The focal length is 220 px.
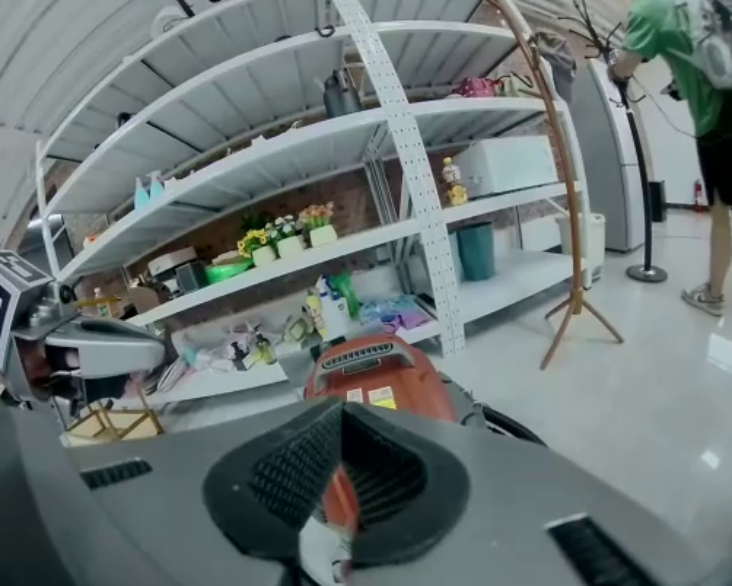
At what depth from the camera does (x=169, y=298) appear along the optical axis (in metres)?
0.77

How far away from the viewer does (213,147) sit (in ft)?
3.42

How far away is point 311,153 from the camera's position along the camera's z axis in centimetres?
84.9

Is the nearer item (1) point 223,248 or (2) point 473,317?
(2) point 473,317

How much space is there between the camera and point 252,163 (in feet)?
2.40

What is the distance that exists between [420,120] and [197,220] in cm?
137.5

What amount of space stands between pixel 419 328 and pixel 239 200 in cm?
124.1

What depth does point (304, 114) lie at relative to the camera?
1077 millimetres

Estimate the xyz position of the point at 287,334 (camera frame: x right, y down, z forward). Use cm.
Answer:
(-39.0, 21.0, 105.3)

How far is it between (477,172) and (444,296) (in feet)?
2.04

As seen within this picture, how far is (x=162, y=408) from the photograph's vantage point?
3.309ft

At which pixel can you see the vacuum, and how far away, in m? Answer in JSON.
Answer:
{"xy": [374, 366], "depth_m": 0.323}

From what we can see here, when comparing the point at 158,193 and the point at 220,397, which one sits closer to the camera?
the point at 158,193

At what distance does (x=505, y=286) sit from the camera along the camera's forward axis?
101.0 centimetres

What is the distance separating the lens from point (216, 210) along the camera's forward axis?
3.712 feet

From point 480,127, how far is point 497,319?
1.10m

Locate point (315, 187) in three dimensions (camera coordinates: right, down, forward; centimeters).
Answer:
(-31.0, -66.8, 128.7)

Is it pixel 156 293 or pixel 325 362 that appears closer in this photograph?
pixel 325 362
